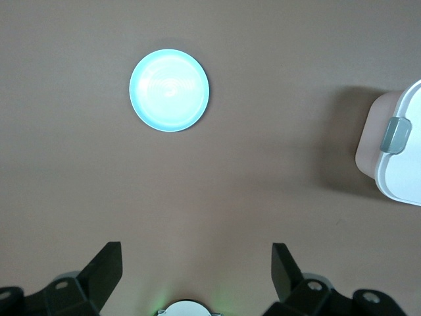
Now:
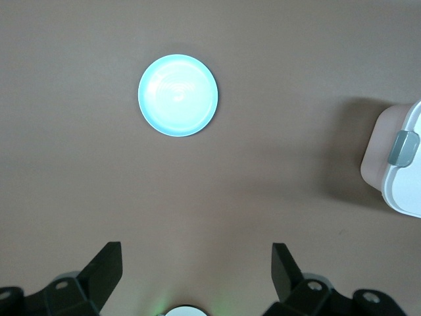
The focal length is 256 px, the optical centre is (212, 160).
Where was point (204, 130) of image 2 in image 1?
[196, 124]
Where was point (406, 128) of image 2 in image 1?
[397, 115]
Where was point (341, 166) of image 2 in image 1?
[335, 156]
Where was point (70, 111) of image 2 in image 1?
[62, 110]
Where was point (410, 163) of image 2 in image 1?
[403, 150]
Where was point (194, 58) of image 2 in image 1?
[184, 53]
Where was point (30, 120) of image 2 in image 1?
[23, 120]
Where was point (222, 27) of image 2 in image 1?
[211, 20]
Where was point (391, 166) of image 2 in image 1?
[384, 154]
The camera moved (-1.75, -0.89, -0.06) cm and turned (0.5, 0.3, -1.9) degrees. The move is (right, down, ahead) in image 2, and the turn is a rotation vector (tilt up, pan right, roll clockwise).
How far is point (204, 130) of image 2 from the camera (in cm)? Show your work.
Match in image 1: (196, 124)
Lens distortion: small
With the camera's turn undone = (196, 124) rotated by (-0.5, -0.3, 1.9) degrees = (196, 126)
Parallax in x = 196 - 204 = -8 px, too small to triangulate
Depth by eye ≈ 61.8 cm
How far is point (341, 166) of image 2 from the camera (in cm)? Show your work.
Match in image 1: (335, 156)
Lens distortion: small
With the camera's turn undone = (335, 156) rotated by (-0.5, -0.3, 1.9) degrees = (333, 162)
Parallax in x = 333 - 341 = -8 px, too small to triangulate
Depth by eye ≈ 62.6 cm
